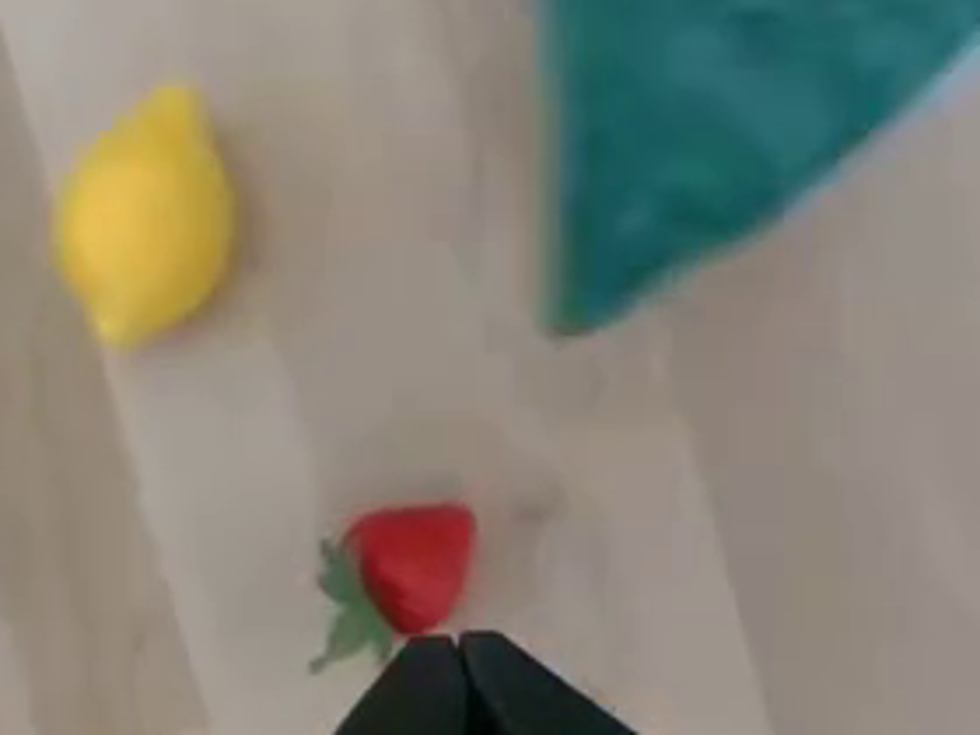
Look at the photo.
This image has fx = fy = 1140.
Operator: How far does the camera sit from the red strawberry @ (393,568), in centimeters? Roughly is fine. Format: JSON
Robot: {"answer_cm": 26}
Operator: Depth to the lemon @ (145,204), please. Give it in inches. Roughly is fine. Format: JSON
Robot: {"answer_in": 10}
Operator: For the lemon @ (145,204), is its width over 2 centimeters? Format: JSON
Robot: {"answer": true}
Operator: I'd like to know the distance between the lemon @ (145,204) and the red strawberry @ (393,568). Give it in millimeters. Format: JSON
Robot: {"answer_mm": 101}
